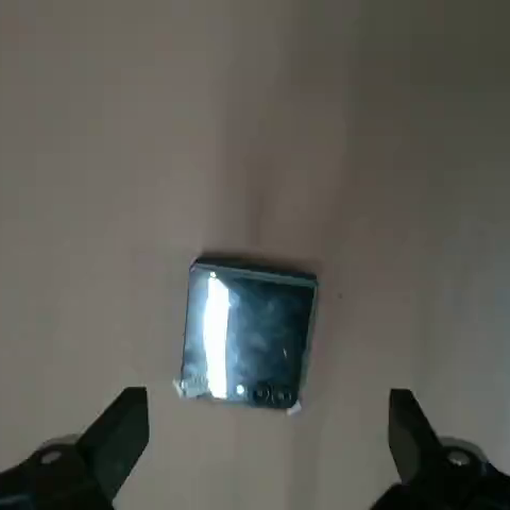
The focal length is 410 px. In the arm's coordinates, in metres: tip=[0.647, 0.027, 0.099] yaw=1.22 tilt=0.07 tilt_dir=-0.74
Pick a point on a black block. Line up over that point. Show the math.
Black block: at (249, 334)
Where the gripper would land: (284, 320)
Offset right in the image ≈ -0.021 m
Offset up in the image ≈ -0.009 m
Image right, in the arm's axes = (cos(yaw), sin(yaw)) = (cos(1.22), sin(1.22)) = (0.344, 0.939)
Image up, in the arm's axes = (-sin(yaw), cos(yaw)) = (-0.939, 0.344)
Move = offset right * image right + offset up * image up = -0.021 * (0.344, 0.939) + (-0.009) * (-0.939, 0.344) = (0.001, -0.023) m
Target = tip + move = (0.647, 0.027) + (0.001, -0.023) = (0.648, 0.004) m
Length of the move = sqrt(0.001^2 + (-0.023)^2) = 0.023 m
Lined up before the move (within 0.02 m)? 0.023 >= 0.02, so no
